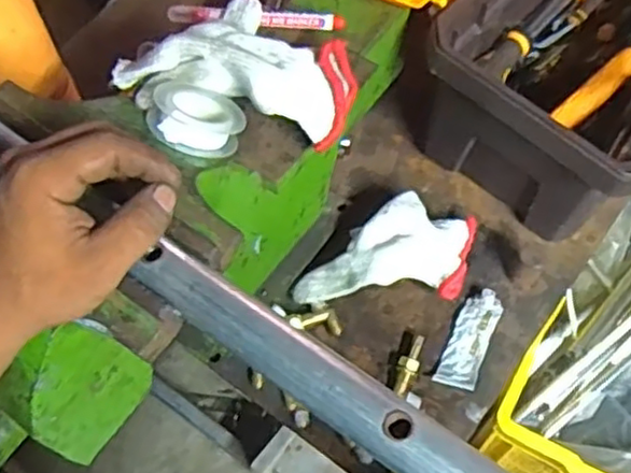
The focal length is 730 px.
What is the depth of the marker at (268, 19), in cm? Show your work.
Edge pixels: (167, 14), (345, 23)
Real size across the view ≈ 13.7 cm
Size in the image = sqrt((345 - 167)^2 + (23 - 14)^2) = 178 px
Distance = focal length * real size / size in the image = 730 * 13.7 / 178 = 56.2 cm
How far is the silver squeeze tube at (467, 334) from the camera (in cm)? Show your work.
Edge pixels: (488, 288), (451, 388)
Real size across the view ≈ 9.1 cm
Size in the image = sqrt((488 - 451)^2 + (388 - 288)^2) = 107 px
Distance = focal length * real size / size in the image = 730 * 9.1 / 107 = 62.1 cm
